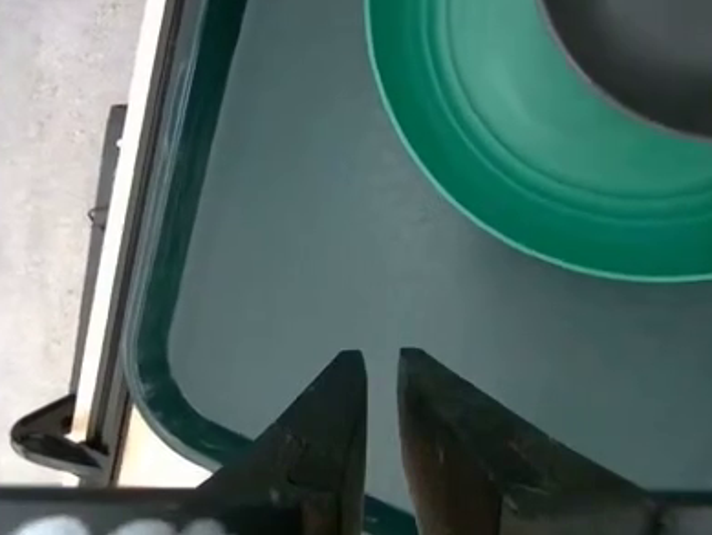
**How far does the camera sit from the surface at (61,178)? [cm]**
It's roughly 139.7cm from the lens.

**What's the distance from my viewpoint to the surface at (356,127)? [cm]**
It's roughly 32.4cm from the lens.

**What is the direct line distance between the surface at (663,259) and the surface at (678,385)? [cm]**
roughly 7.5cm

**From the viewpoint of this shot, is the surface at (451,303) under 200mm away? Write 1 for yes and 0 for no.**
0

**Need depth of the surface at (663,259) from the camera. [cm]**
The depth is 26.6cm.

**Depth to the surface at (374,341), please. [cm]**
I'd say 34.2cm.

